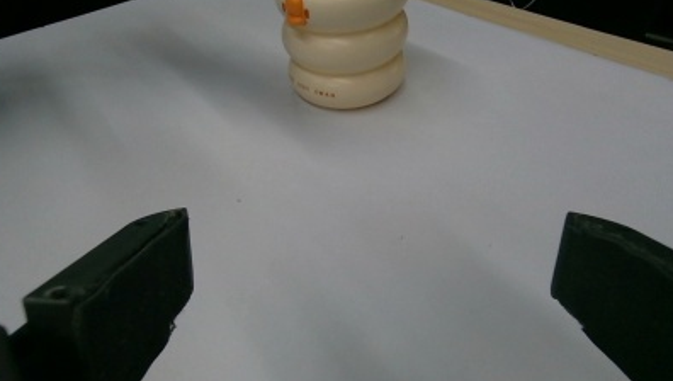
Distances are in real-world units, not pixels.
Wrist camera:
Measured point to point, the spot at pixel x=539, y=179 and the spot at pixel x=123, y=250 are 251 mm apart.
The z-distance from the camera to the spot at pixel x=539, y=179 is 246 mm.
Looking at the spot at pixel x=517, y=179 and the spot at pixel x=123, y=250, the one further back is the spot at pixel x=517, y=179.
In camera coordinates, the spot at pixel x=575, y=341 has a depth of 176 mm.
